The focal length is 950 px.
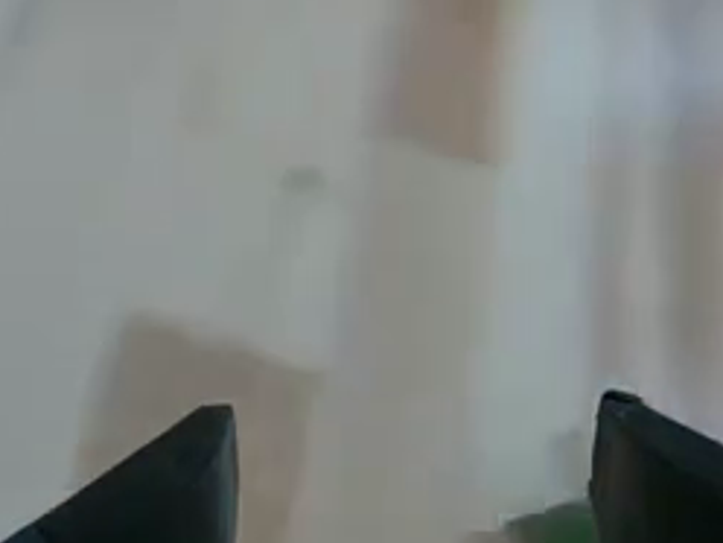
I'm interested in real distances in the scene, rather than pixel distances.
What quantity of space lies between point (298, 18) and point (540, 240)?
9.0 centimetres

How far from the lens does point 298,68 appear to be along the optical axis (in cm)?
24.9

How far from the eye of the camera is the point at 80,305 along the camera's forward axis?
19.7 centimetres

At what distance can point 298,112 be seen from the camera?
9.59 inches

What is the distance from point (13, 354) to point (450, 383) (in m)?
0.103

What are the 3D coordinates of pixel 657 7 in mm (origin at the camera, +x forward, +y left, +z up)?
(334, -103, 92)

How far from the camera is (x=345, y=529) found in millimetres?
205

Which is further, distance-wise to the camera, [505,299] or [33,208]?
[505,299]

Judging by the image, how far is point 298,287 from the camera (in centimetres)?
22.3

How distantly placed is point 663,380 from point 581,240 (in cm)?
4.5

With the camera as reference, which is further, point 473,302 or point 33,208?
point 473,302

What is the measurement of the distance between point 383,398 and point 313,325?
0.93 inches

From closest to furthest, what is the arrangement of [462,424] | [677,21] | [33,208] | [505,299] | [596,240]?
1. [33,208]
2. [462,424]
3. [505,299]
4. [596,240]
5. [677,21]

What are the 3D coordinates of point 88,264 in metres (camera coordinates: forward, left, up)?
(0.202, 0.059, 0.002)

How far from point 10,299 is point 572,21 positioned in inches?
7.99

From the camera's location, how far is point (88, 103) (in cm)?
21.7

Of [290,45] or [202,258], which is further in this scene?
[290,45]

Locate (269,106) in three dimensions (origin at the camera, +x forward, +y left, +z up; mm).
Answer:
(240, 24, 42)

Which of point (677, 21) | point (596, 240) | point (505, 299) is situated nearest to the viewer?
point (505, 299)

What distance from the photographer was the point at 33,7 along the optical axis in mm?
220

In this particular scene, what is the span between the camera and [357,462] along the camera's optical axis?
21.2 centimetres

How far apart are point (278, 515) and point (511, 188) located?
118 millimetres

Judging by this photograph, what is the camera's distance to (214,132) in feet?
0.752
